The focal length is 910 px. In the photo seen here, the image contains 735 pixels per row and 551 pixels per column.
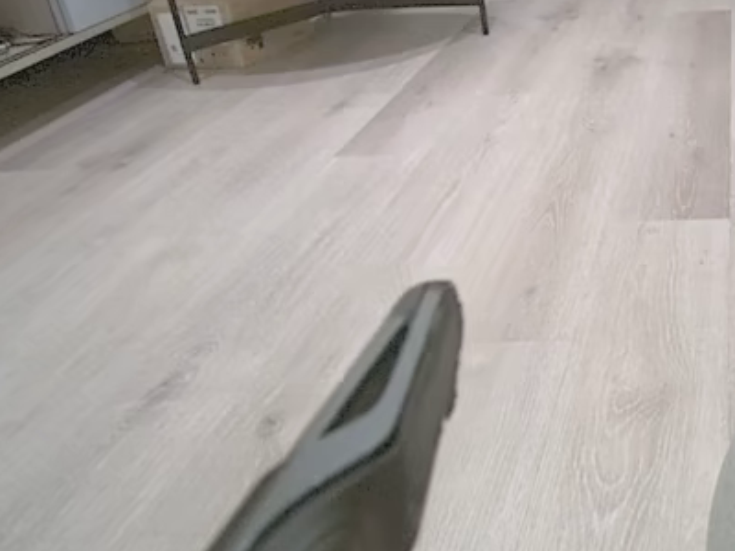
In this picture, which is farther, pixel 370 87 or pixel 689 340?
pixel 370 87

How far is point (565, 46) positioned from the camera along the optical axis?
2.05 metres

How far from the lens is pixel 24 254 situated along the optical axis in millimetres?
1606

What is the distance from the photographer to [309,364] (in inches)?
44.85

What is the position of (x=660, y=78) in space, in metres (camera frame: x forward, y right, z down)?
(1.745, 0.571, -0.390)

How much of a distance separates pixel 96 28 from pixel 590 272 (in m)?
1.48

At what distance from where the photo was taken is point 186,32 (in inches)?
91.44

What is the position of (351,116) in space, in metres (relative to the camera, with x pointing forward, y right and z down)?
(1.892, -0.030, -0.316)

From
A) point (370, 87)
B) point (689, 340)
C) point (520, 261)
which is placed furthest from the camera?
point (370, 87)

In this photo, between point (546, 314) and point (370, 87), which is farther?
point (370, 87)

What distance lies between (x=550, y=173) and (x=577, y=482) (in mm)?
697

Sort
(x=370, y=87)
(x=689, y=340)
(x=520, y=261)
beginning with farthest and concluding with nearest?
(x=370, y=87)
(x=520, y=261)
(x=689, y=340)

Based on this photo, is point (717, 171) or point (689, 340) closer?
point (689, 340)

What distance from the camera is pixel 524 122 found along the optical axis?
1.69 metres

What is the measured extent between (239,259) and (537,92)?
0.71m

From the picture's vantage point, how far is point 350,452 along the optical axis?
0.329 feet

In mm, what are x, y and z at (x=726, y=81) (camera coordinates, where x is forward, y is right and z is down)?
(1651, 677, -367)

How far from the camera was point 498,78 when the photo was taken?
194.1 cm

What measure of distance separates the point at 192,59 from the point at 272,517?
236.7 cm

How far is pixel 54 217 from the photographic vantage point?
5.671 feet

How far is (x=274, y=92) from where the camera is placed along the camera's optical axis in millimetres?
2127

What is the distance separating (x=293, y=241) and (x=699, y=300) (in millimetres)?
632

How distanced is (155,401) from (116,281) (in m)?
0.34
